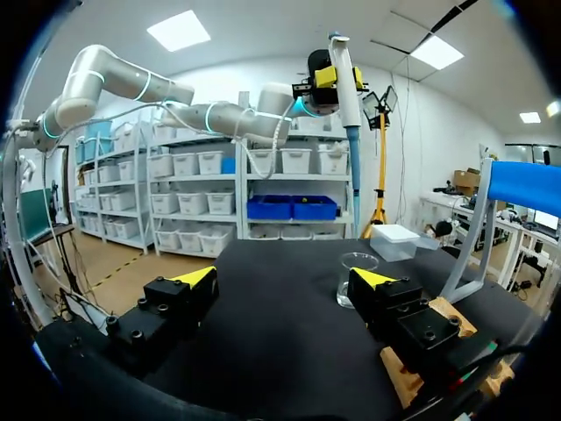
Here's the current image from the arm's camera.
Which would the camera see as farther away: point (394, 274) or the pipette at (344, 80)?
Point (394, 274) sits farther back.
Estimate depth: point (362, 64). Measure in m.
Approximately 1.89 m.
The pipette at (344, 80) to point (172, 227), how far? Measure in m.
About 2.38 m, straight-line.
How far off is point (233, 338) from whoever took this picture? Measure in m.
I'd estimate 0.20 m.
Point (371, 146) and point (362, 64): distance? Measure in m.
The distance is about 1.27 m.
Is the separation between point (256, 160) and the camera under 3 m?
Yes
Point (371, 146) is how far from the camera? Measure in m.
That's 2.11 m.
